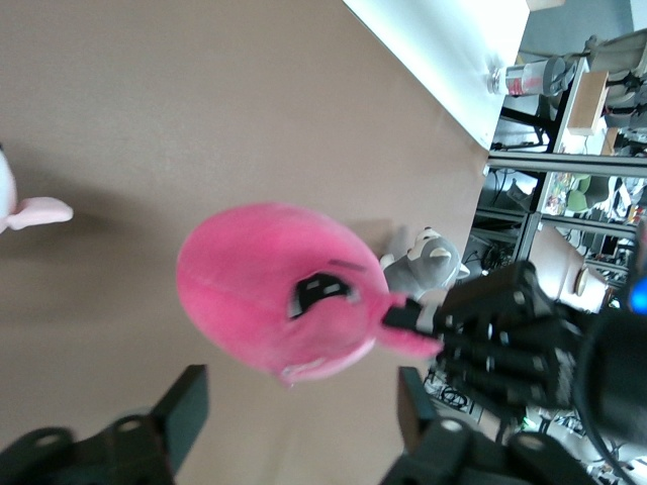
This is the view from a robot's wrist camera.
Can you tell how far pixel (207, 276) is from the camera? In centimetres, please. 32.5 cm
Locate any toy and estimate the distance from the camera (centimetres). (273, 294), 32.0 cm
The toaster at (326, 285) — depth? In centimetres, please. This photo doesn't show any toaster.
